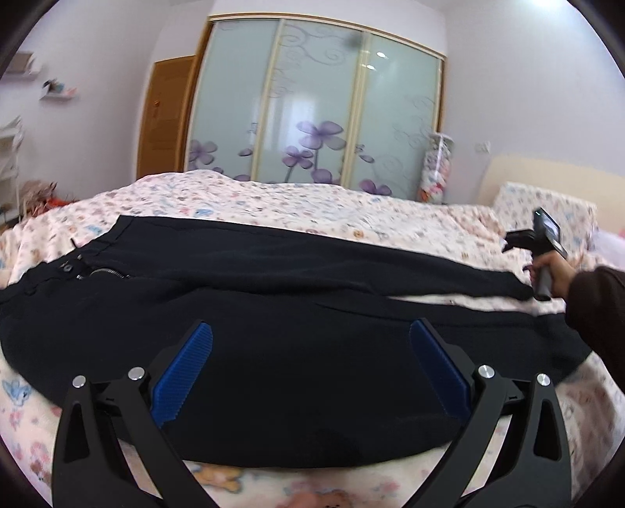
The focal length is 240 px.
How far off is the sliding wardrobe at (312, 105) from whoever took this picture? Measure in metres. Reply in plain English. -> It's roughly 1.88 metres from the lens.
